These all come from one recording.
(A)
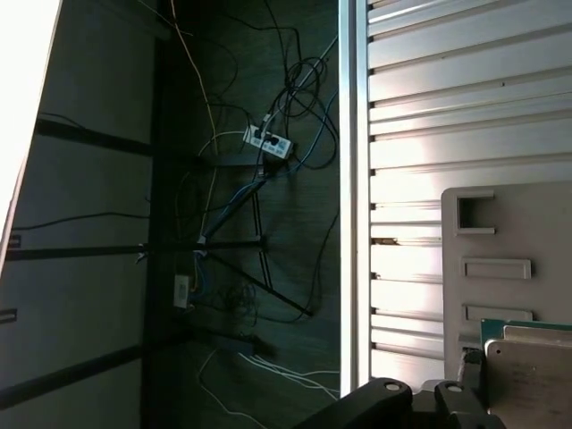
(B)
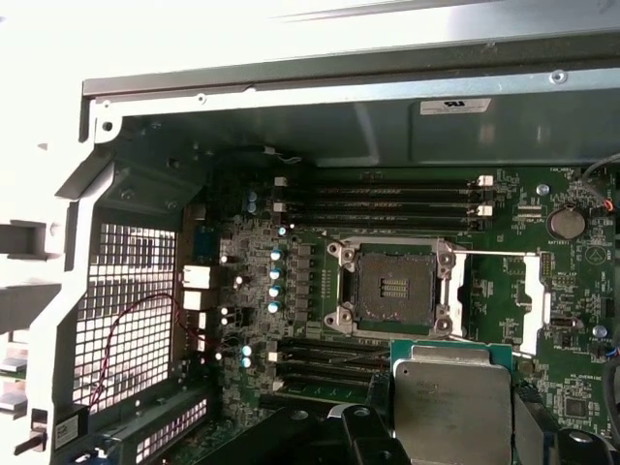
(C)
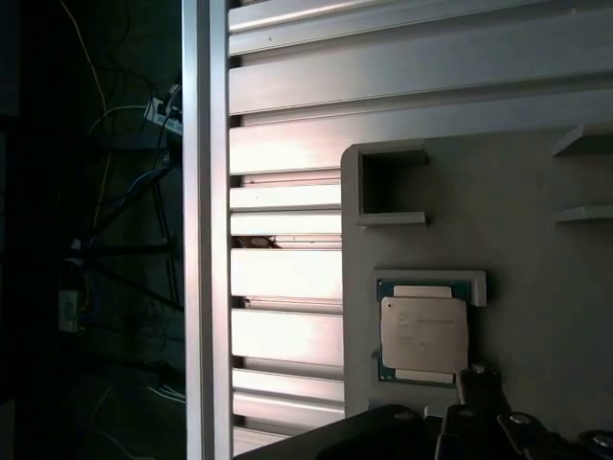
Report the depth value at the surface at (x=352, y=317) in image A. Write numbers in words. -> Thirty-nine centimetres
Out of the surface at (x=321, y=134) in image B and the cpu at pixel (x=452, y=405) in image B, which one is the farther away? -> The surface at (x=321, y=134) in image B
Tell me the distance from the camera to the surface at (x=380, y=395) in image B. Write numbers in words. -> Fourteen centimetres
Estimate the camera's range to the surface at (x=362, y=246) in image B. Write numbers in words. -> Thirty-one centimetres
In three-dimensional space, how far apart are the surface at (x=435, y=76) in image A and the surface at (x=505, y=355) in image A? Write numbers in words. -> Thirty-one centimetres
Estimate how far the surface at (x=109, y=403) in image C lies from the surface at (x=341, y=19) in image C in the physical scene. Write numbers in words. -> One hundred fifty-four centimetres
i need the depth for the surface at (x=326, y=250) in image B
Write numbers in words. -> Thirty-one centimetres
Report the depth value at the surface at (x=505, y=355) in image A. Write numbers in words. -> Fifteen centimetres
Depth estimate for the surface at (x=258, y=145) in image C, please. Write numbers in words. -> Twenty-seven centimetres
